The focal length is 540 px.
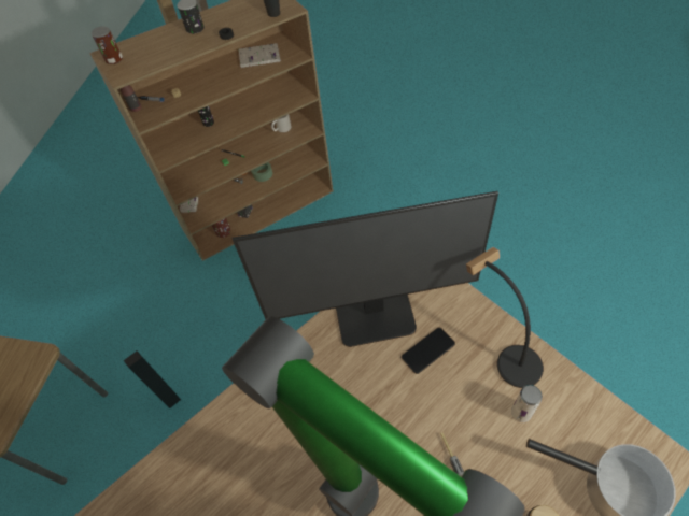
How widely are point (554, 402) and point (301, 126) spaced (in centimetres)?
193.9

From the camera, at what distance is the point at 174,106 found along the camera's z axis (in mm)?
2294

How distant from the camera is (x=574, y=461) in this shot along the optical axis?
1216mm

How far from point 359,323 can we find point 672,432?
1.598 m

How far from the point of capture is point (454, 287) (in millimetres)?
1629

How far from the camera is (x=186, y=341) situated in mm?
2669

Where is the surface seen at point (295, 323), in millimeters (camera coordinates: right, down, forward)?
(-237, 320, 2677)

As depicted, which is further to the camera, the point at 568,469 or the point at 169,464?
the point at 169,464

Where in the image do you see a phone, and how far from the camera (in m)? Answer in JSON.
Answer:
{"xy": [427, 350], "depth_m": 1.509}

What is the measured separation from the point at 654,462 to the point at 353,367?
0.777m

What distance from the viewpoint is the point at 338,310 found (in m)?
1.606

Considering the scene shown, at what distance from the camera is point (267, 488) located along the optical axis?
1.346 meters

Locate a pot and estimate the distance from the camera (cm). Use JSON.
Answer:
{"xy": [622, 481], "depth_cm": 127.4}

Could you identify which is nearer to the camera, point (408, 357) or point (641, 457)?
point (641, 457)

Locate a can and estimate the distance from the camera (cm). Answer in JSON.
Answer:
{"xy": [526, 403], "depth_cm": 127.7}

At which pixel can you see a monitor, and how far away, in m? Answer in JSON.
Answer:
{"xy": [367, 263], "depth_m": 1.362}

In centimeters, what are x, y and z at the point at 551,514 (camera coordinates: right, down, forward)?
(45.2, 56.0, 115.4)

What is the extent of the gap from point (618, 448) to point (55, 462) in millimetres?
2229

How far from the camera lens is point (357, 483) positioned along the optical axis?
117.5cm

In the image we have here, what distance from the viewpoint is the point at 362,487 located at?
1188 millimetres
